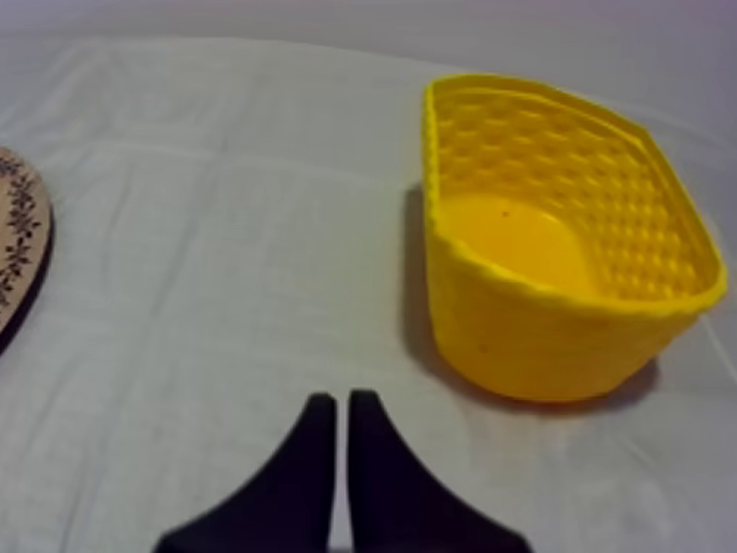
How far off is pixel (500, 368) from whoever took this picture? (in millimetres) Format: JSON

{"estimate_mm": 292}

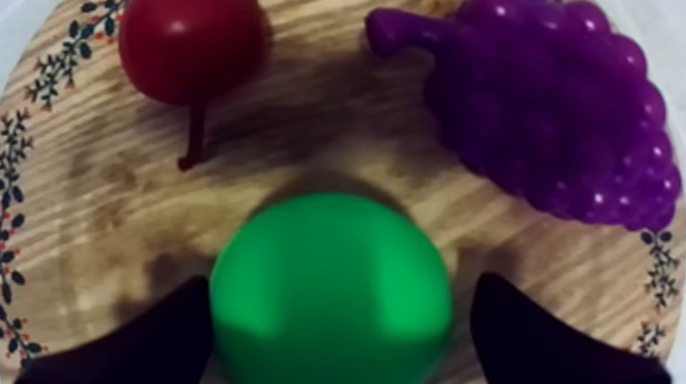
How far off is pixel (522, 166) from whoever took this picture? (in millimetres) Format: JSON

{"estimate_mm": 119}

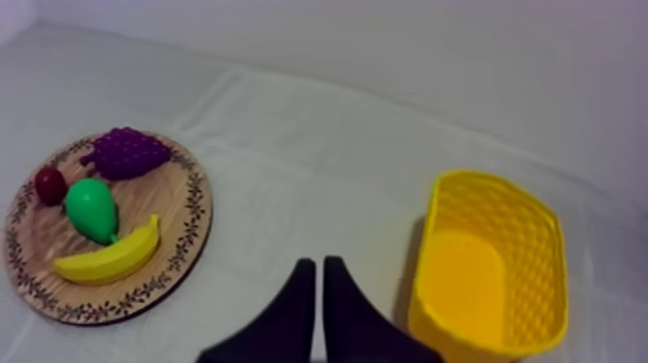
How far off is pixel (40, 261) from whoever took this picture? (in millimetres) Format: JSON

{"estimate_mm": 345}

